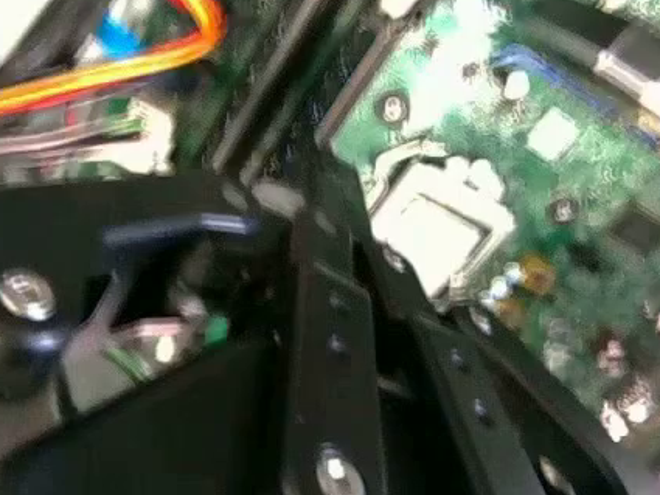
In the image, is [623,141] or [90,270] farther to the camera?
[623,141]

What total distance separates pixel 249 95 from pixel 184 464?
0.14 meters

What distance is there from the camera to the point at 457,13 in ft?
0.61

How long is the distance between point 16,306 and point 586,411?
9.6 cm

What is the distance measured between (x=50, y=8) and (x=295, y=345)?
3.67 inches

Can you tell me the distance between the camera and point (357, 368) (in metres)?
0.09

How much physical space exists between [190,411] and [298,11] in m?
0.13

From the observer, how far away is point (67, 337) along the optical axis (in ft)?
0.23

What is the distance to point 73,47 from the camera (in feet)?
0.44

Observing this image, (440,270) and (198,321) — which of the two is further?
(440,270)

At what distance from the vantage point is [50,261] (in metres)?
0.08

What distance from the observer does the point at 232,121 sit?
19.0 cm

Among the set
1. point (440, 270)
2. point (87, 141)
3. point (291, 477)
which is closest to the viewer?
point (291, 477)

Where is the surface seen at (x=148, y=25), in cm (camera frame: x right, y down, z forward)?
(-5.5, -6.8, 18.1)

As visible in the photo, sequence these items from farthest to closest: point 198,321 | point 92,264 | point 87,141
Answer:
point 87,141
point 198,321
point 92,264

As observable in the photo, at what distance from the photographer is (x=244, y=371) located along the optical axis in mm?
83

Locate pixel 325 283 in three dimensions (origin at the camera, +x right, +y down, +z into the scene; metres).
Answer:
(-0.001, 0.006, 0.101)

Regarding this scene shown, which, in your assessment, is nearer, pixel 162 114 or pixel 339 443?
pixel 339 443

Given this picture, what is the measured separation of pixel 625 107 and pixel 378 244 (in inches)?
2.42

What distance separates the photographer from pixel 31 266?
75mm

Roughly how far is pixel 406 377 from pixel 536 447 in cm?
2.8

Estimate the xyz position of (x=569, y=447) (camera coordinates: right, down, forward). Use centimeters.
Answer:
(3.9, 3.2, 10.5)

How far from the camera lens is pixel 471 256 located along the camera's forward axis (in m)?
0.23
